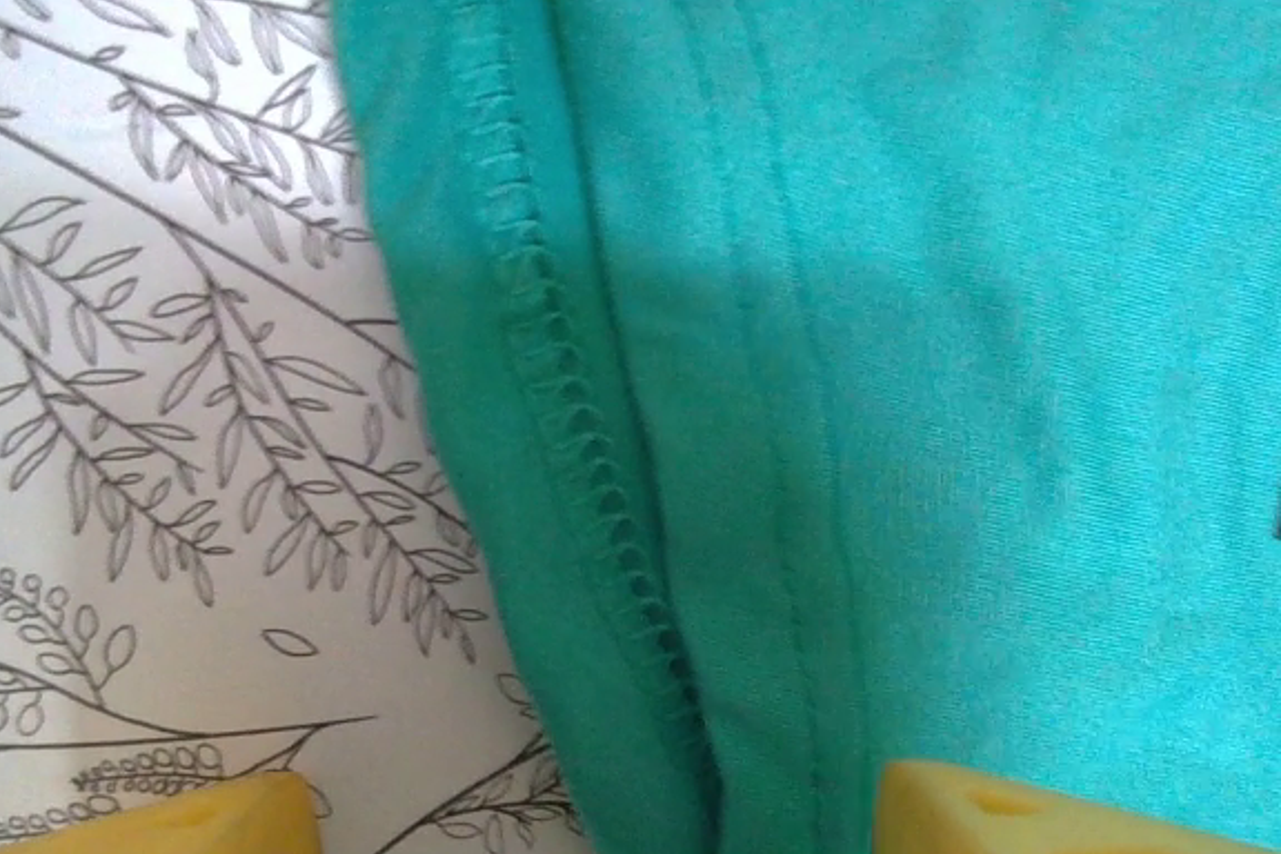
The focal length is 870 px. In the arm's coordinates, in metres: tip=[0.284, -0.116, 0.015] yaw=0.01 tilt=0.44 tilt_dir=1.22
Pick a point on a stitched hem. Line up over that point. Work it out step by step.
Stitched hem: at (570, 465)
Where the gripper would land: (592, 802)
Error right in the image ≈ -0.003 m
Error up in the image ≈ 0.037 m
Image right, in the arm's axes = (cos(yaw), sin(yaw)) = (cos(0.01), sin(0.01)) = (1.000, 0.010)
Image up, in the arm's axes = (-sin(yaw), cos(yaw)) = (-0.010, 1.000)
Move = error right × image right + error up × image up = -0.003 × (1.000, 0.010) + 0.037 × (-0.010, 1.000) = (-0.003, 0.037) m
New position = tip + move = (0.284, -0.116) + (-0.003, 0.037) = (0.281, -0.079) m
Length of the move = √((-0.003)² + 0.037²) = 0.037 m
Lined up before moving (within 0.02 m)? 0.037 ≥ 0.02, so no
